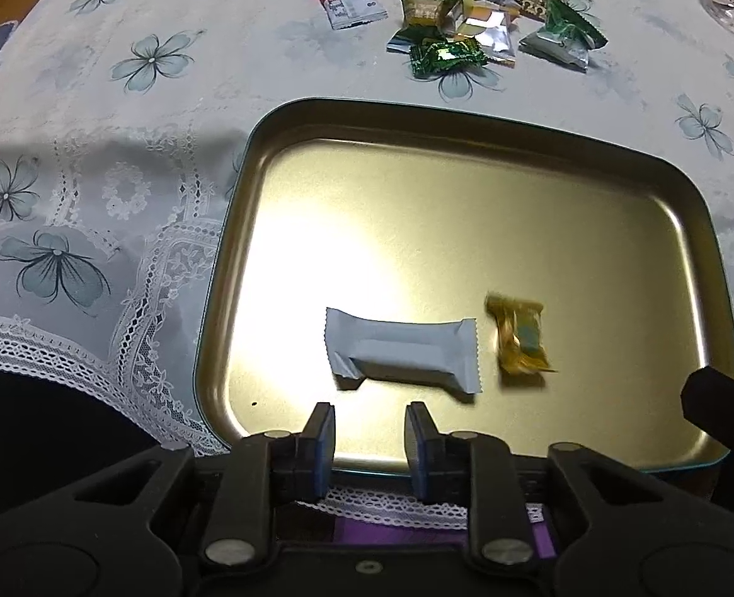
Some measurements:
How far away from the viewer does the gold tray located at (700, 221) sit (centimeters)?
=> 26.8cm
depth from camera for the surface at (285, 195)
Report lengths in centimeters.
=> 28.1cm
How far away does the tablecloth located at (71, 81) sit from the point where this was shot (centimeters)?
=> 33.0cm
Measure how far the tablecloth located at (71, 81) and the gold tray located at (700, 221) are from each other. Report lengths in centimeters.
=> 52.3cm
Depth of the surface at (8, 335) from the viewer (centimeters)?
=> 18.3cm
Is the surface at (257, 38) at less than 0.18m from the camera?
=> No
